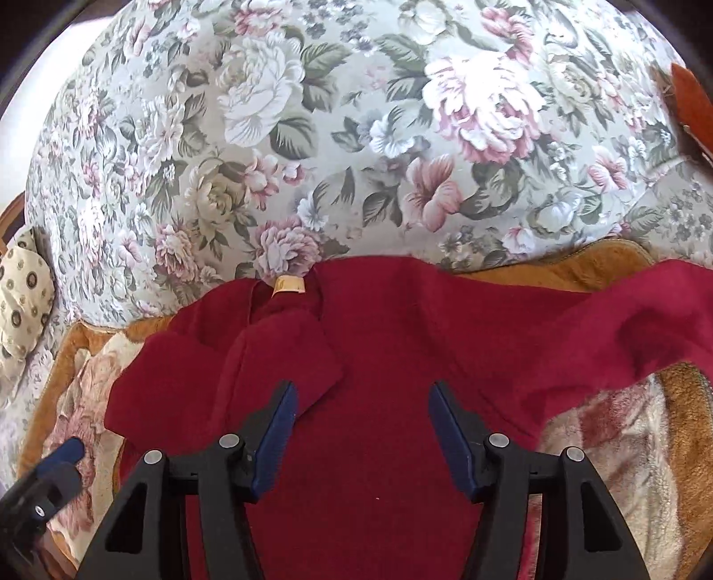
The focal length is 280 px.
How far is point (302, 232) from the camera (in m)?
0.256
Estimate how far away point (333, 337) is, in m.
0.234
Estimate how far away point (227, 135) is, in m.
0.217
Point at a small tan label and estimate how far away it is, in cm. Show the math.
Position in the image: (285, 283)
Opposite edges: (274, 285), (304, 283)
Size in pixels = √((304 - 274)² + (285 - 283)²) = 30 px
Actual size ≈ 3.1 cm
Distance = focal length × actual size / size in pixels = 280 × 3.1 / 30 = 28.9 cm
